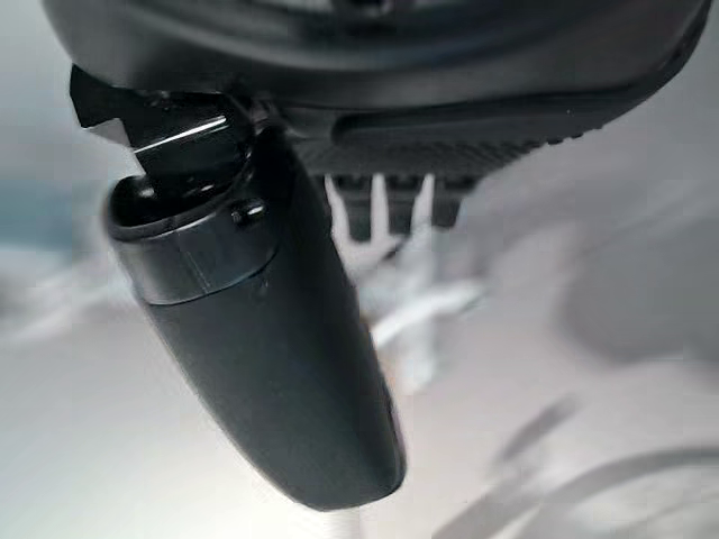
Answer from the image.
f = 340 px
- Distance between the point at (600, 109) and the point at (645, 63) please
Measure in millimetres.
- 9 millimeters.
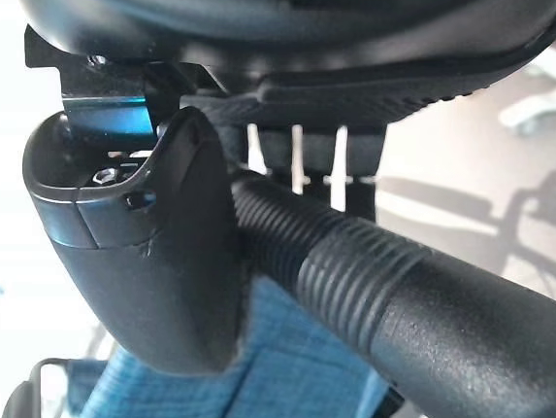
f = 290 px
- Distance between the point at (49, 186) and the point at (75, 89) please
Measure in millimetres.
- 21 millimeters.
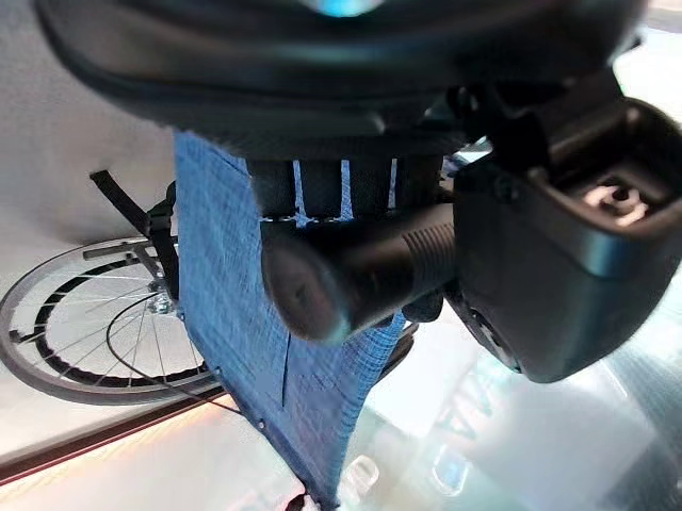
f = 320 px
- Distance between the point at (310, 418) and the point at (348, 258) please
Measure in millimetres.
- 320 millimeters.
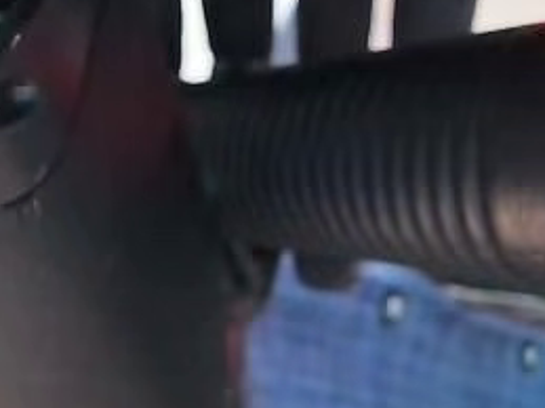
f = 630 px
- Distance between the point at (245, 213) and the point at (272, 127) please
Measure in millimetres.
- 13 millimeters.
